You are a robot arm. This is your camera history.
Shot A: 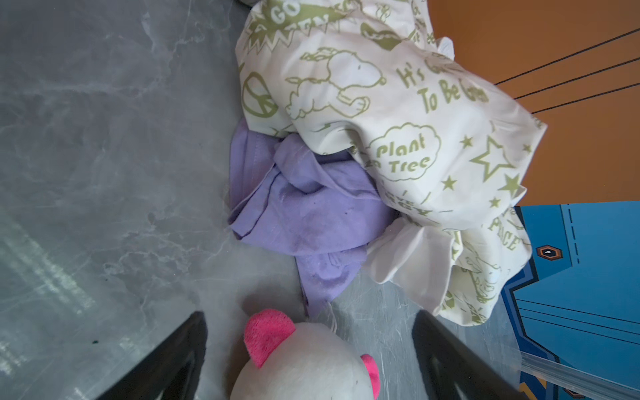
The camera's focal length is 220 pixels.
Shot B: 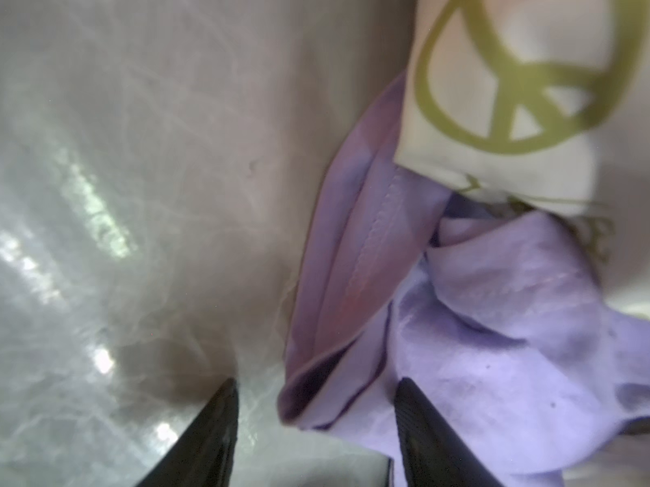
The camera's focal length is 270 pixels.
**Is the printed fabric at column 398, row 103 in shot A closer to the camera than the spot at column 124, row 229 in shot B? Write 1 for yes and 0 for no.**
0

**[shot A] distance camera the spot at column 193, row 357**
7.9cm

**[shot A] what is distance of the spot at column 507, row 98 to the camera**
15.2cm

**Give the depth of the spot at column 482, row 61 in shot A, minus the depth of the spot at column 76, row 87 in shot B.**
36.7cm

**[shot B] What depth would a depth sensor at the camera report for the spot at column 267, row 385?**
10.5cm

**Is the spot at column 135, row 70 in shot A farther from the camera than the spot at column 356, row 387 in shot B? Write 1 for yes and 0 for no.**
1

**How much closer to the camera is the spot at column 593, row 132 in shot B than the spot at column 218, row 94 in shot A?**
14.7cm

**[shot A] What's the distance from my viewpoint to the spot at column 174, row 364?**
6.8cm

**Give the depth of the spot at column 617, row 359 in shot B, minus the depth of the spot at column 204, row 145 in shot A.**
-10.3cm

